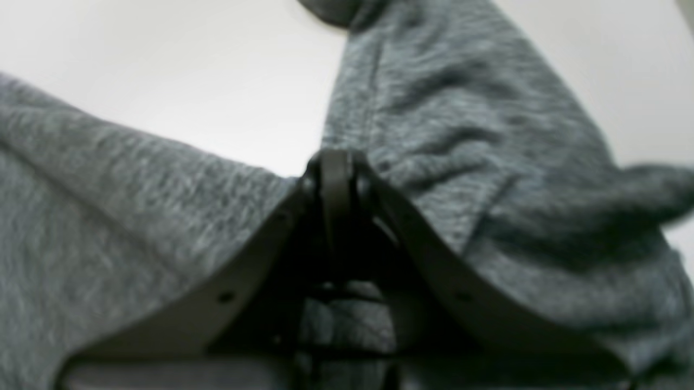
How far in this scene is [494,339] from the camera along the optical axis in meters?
0.047

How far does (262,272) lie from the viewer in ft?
0.211

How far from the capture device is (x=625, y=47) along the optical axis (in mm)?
154

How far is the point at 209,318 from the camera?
0.167 feet

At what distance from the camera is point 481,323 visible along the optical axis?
50 millimetres

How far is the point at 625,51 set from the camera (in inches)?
6.04

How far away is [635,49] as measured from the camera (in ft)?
0.501

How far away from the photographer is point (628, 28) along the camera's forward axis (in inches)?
6.08

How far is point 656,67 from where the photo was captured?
0.492 ft
